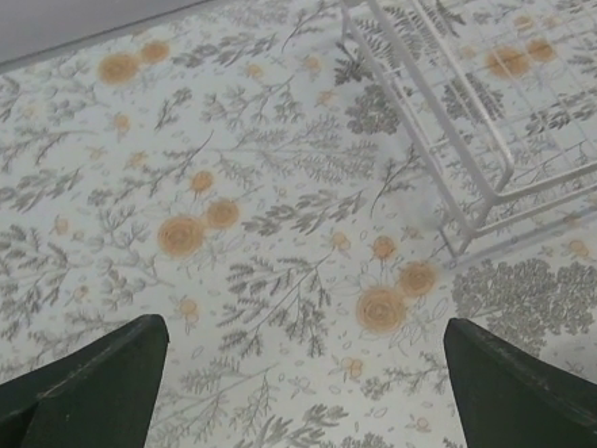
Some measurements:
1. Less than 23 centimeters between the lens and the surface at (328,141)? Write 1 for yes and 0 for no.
0
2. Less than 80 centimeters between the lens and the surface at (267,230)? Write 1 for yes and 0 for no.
1
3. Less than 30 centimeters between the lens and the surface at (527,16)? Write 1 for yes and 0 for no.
0
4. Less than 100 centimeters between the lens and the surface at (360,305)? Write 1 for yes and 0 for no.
1
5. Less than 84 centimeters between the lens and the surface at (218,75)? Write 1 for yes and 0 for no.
1
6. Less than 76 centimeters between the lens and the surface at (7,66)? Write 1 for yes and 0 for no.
1
